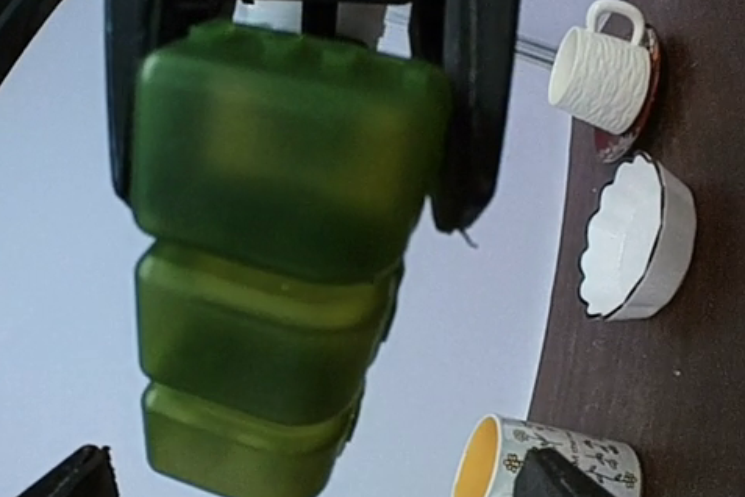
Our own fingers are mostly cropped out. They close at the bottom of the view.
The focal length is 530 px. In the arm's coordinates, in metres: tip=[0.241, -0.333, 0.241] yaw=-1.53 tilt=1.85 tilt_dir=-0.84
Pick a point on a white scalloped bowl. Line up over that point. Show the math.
White scalloped bowl: pixel (644, 225)
Going straight down, the gripper lands at: (318, 484)
Gap right in the image ≈ 0.263 m
Gap up in the image ≈ 0.247 m
Image right, in the arm's axes = (cos(yaw), sin(yaw)) = (cos(-1.53), sin(-1.53)) = (0.041, -0.999)
Image up, in the arm's axes = (-sin(yaw), cos(yaw)) = (0.999, 0.041)
Move = gap right × image right + gap up × image up = 0.263 × (0.041, -0.999) + 0.247 × (0.999, 0.041) = (0.258, -0.253) m
New position = tip + move = (0.241, -0.333) + (0.258, -0.253) = (0.499, -0.586) m
Length of the move = √(0.258² + (-0.253)²) = 0.361 m
Lined up before the move (within 0.02 m)? 0.361 ≥ 0.02, so no
